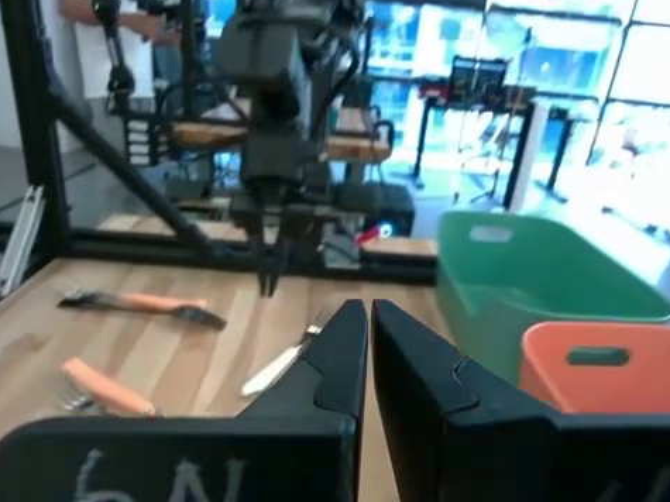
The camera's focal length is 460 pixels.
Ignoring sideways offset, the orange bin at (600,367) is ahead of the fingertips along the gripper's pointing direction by 24.4 cm.
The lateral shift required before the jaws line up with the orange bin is 22.4 cm to the right.
